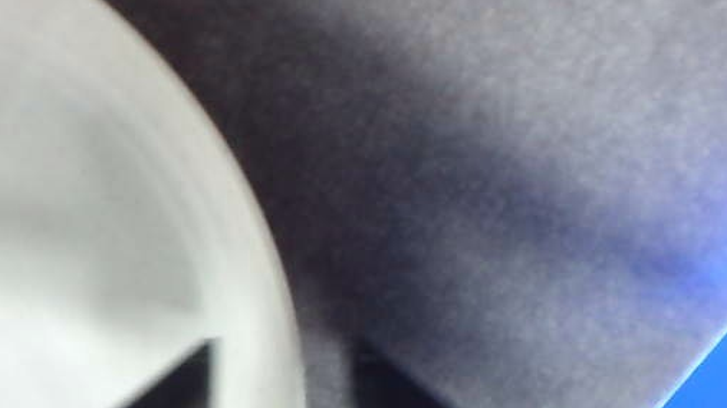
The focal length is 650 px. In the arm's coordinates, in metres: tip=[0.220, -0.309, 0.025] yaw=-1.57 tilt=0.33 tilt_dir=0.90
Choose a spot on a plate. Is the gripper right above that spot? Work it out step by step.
Plate: at (0, 257)
Where the gripper would land: (283, 360)
Offset right in the image ≈ -0.060 m
Offset up in the image ≈ 0.020 m
Image right, in the arm's axes = (cos(yaw), sin(yaw)) = (cos(-1.57), sin(-1.57)) = (0.001, -1.000)
Image up, in the arm's axes = (-sin(yaw), cos(yaw)) = (1.000, 0.001)
Move = offset right * image right + offset up * image up = -0.060 * (0.001, -1.000) + 0.020 * (1.000, 0.001) = (0.020, 0.060) m
Target = tip + move = (0.220, -0.309) + (0.020, 0.060) = (0.240, -0.249) m
Distance to move = sqrt(0.020^2 + 0.060^2) = 0.063 m
Lined up (within 0.02 m)? 0.063 >= 0.02, so no
